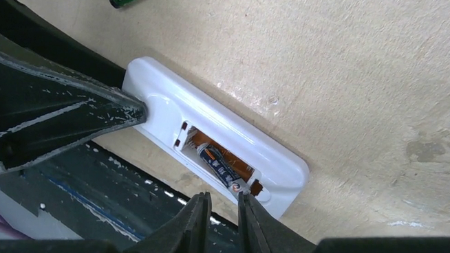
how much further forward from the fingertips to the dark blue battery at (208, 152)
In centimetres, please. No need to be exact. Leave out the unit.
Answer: 4
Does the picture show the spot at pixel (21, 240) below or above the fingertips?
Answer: Below.
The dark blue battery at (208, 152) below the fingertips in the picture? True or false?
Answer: False.
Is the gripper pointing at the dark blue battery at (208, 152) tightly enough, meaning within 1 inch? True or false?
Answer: True.
